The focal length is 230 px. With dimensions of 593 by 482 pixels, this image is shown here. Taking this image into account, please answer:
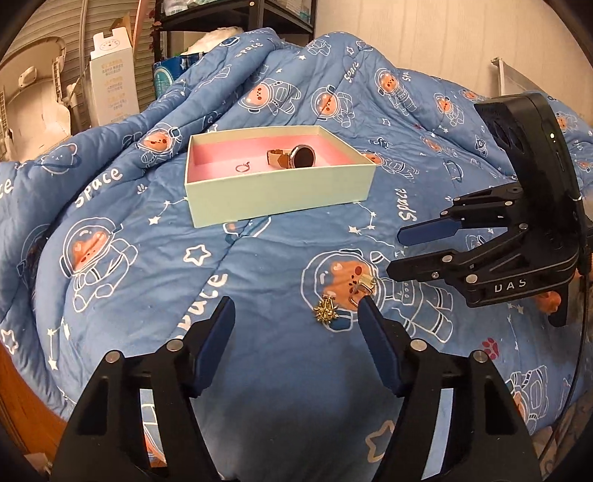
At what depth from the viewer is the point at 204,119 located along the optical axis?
322 mm

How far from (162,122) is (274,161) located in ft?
0.647

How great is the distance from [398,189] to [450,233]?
14.1cm

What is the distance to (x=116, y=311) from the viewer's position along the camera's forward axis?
12.1 cm

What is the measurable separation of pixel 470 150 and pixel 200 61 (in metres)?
0.730

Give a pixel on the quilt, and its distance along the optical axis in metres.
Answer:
(281, 357), 0.122 metres

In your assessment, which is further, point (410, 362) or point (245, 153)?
point (245, 153)

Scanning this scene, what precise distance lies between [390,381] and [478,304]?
0.074 m

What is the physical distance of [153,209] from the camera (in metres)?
0.211

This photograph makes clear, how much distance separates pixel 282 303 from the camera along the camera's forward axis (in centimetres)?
15.4

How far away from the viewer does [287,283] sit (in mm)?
166

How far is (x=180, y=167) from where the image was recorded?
28.7 centimetres

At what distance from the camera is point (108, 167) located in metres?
0.218

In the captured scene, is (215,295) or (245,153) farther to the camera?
(245,153)

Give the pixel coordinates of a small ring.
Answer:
[242,168]

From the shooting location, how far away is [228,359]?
0.383 ft

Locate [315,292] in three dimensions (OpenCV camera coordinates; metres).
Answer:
(0.014, 0.037, 0.163)

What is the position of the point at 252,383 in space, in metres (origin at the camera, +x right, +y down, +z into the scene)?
(-0.024, 0.078, 0.107)

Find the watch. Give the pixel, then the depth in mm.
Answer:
(296,156), 279 mm
